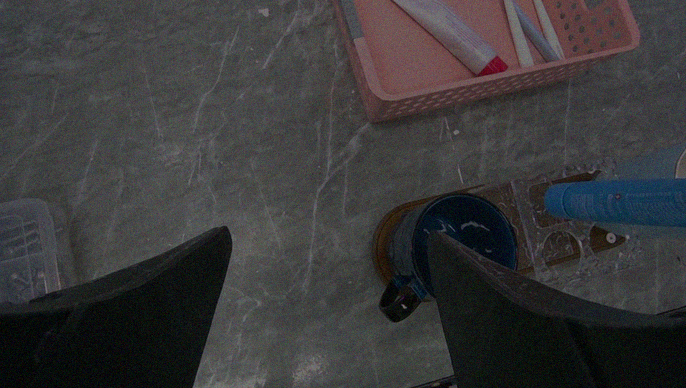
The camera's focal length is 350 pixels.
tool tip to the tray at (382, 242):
20.3cm.
